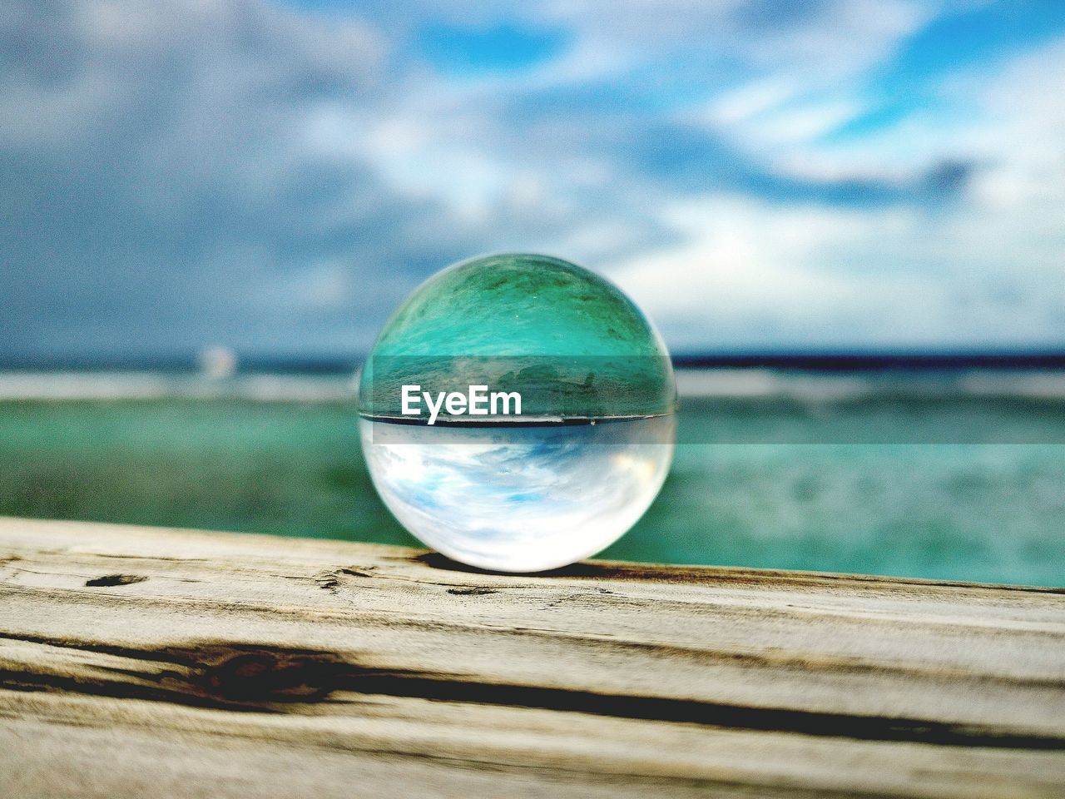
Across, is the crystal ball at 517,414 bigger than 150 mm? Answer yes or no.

No.

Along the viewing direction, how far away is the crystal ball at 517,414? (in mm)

~253 mm.

